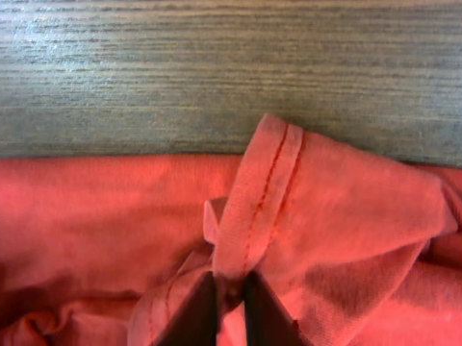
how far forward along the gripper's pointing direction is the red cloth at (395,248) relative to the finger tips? Approx. 15 millimetres
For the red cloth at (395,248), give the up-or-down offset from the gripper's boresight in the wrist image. Up by 3 millimetres
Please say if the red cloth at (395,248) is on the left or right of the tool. Right
